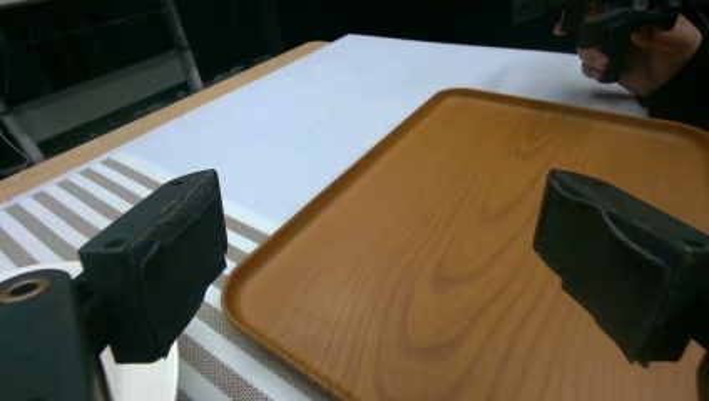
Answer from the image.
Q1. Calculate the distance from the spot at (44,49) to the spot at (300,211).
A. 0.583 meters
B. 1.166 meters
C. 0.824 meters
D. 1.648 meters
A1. D.

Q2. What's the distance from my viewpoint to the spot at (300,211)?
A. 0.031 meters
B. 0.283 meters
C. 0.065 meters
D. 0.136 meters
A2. B.

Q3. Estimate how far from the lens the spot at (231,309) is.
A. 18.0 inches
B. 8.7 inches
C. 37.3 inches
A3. B.

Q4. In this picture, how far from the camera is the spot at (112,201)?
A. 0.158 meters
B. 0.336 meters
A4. B.

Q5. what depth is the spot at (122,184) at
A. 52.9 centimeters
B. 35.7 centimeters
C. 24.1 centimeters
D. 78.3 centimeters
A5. B.

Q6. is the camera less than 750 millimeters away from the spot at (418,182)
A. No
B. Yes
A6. B.

